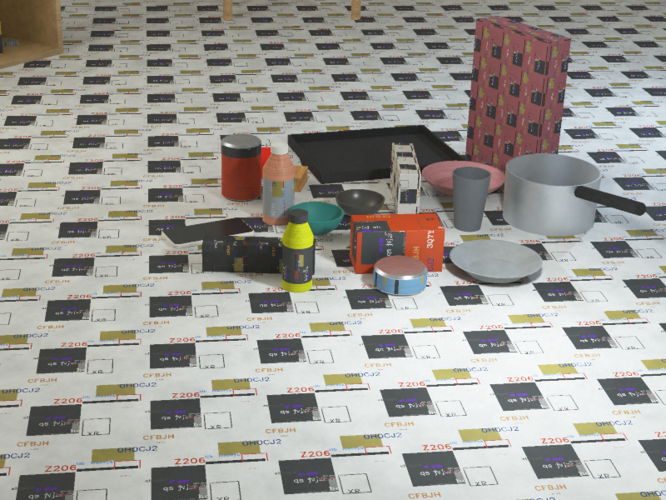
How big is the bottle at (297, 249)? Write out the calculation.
Physical size: about 13.1 cm
Opposite edges: (297, 209), (297, 292)
Size in the image = 292 - 209 = 83 px
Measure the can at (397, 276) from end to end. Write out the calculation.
Physical size: about 8.3 cm
Opposite edges: (373, 276), (426, 276)
Size in the image = 426 - 373 = 53 px
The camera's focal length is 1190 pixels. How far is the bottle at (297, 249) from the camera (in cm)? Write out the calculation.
Distance from the camera = focal length * physical size / size in the image = 1190 * 13.1 / 83 = 187.8 cm
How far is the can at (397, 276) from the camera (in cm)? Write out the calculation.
Distance from the camera = focal length * physical size / size in the image = 1190 * 8.3 / 53 = 186.4 cm
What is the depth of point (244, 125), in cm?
260.1
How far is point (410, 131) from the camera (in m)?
2.567
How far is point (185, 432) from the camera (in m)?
1.490
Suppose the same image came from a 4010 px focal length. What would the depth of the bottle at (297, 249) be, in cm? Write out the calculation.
Distance from the camera = focal length * physical size / size in the image = 4010 * 13.1 / 83 = 632.9 cm
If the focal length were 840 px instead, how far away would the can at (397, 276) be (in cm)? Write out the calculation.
Distance from the camera = focal length * physical size / size in the image = 840 * 8.3 / 53 = 131.5 cm
